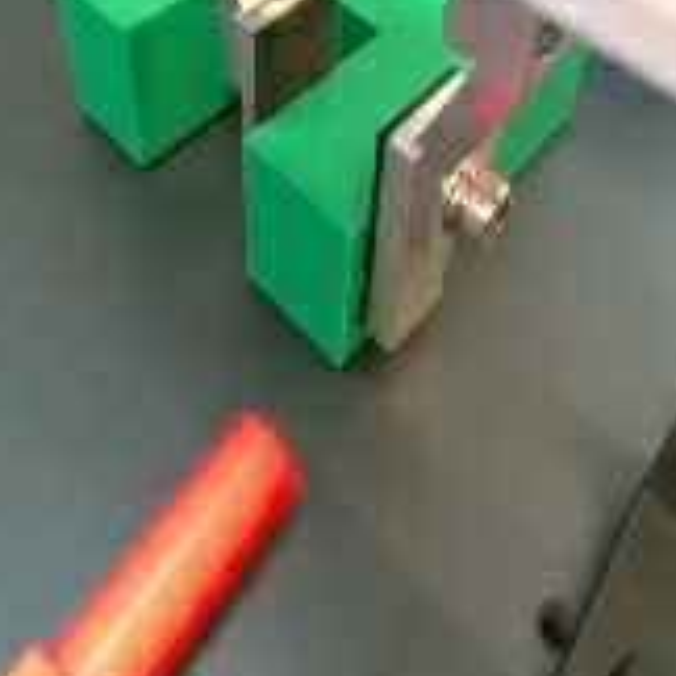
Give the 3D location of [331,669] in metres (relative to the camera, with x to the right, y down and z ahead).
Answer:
(-0.001, 0.043, 0.112)

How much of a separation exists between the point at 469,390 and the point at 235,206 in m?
0.069

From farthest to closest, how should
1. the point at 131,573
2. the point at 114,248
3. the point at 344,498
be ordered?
the point at 114,248 → the point at 344,498 → the point at 131,573

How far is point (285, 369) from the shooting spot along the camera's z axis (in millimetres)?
144

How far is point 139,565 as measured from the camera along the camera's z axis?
100 mm

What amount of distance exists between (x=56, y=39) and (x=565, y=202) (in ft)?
0.509

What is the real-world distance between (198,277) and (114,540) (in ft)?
0.175

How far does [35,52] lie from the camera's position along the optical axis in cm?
19.5

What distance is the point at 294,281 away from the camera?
0.148m

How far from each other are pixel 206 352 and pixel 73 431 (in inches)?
1.22

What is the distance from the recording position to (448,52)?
16.8cm

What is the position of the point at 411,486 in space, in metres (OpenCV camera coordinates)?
(0.015, 0.022, 0.132)

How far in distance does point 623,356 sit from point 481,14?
7.9cm

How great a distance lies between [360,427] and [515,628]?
42 millimetres

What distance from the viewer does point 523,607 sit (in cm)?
12.1

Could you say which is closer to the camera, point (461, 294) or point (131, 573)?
point (131, 573)

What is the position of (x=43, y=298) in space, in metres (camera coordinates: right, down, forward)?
(-0.068, -0.007, 0.148)

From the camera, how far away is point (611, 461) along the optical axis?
13.9 cm

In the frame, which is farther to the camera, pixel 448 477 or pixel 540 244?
pixel 540 244

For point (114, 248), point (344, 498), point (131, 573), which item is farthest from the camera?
point (114, 248)

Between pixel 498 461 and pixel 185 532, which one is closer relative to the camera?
pixel 185 532

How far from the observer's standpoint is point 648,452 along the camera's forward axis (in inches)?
5.56

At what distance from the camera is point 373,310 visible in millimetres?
146
